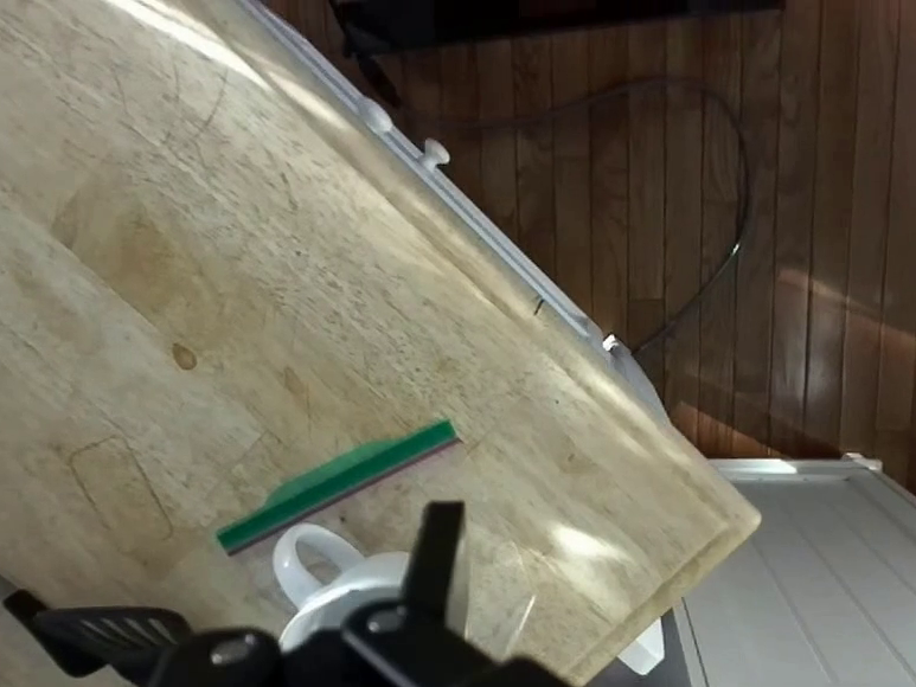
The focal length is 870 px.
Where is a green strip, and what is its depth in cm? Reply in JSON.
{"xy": [379, 457], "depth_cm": 52.8}
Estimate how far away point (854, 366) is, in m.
1.437
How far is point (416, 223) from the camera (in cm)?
50.0
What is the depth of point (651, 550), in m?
0.530
